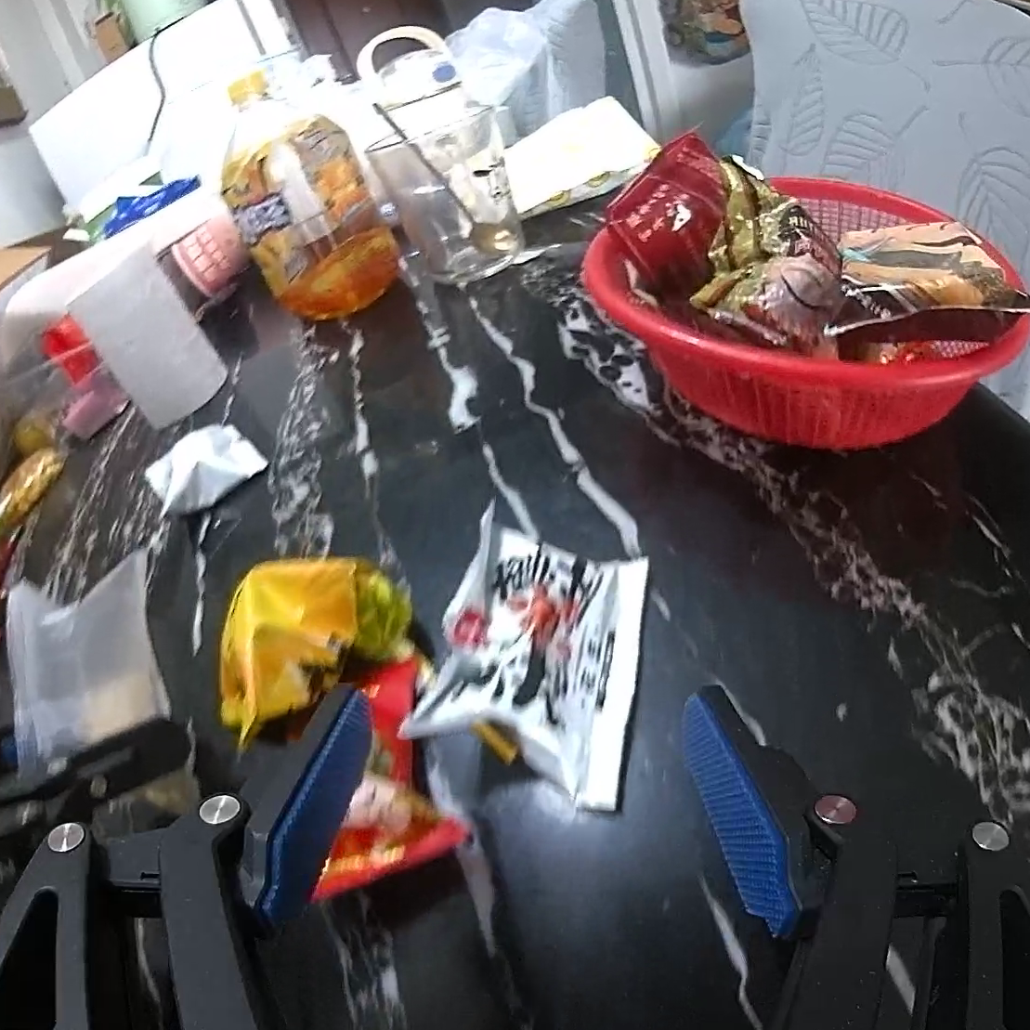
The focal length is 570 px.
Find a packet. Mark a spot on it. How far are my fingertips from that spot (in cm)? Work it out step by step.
Where the fingertips would meet: at (532, 700), depth ≈ 12.9 cm
Packet: at (541, 627), depth ≈ 14.3 cm
Forward = object depth - fingertip depth = 14.3 - 12.9 = 1.4 cm
Right of the fingertips ≈ 0.2 cm
Down from the fingertips ≈ -1.5 cm
Distance = √(forward² + right² + down²) = √(1.4² + 0.2² + (-1.5)²) = 2.1 cm
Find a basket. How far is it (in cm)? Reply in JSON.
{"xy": [763, 404], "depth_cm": 16.6}
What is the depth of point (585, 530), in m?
0.197
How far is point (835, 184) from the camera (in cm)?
21.2
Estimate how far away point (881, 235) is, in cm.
16.5
